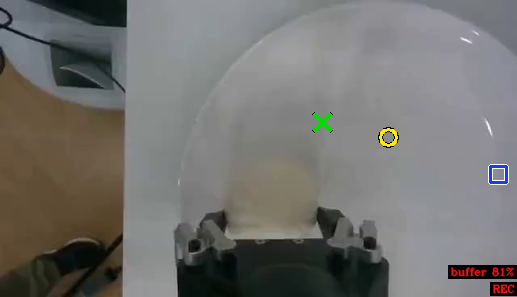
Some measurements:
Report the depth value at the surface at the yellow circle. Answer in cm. about 22.2 cm
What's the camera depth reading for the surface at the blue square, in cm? about 22.0 cm
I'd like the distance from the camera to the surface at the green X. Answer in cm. about 22.1 cm
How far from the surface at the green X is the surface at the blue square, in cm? about 15.5 cm
